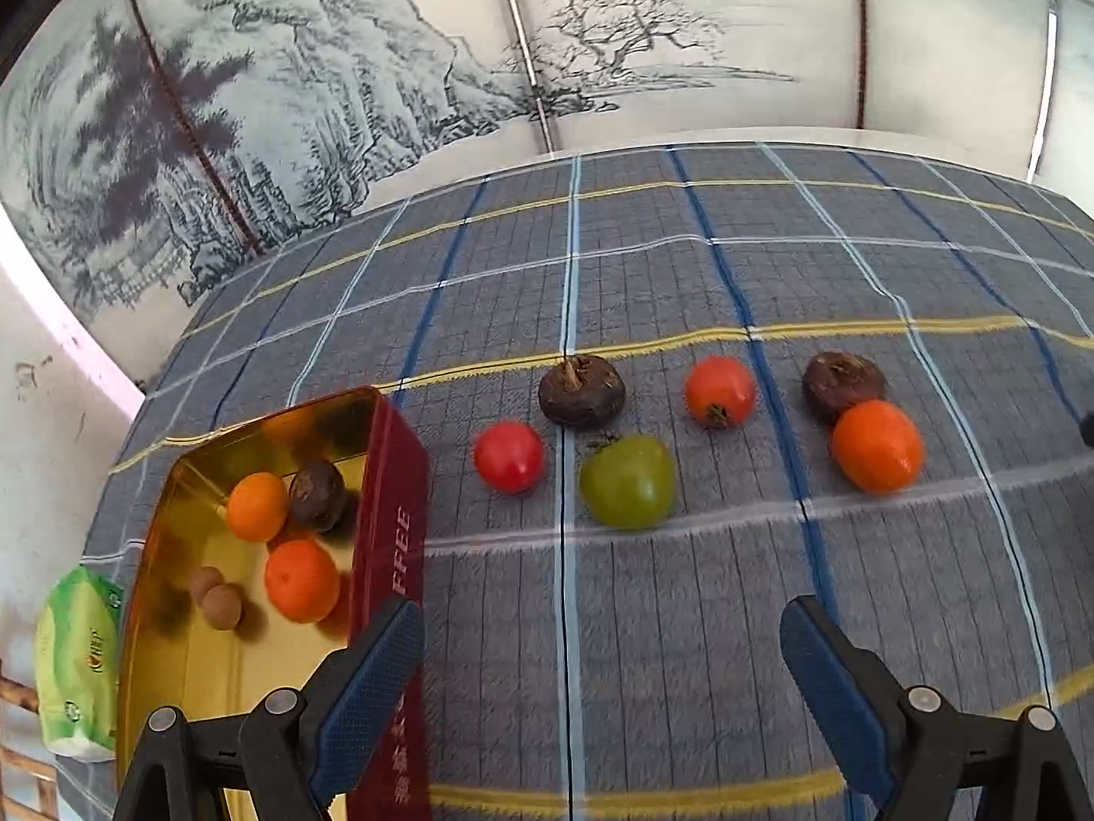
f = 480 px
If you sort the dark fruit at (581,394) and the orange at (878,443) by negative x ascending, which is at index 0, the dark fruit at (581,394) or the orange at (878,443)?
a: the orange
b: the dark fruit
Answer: a
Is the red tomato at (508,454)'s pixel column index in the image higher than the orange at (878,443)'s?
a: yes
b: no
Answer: b
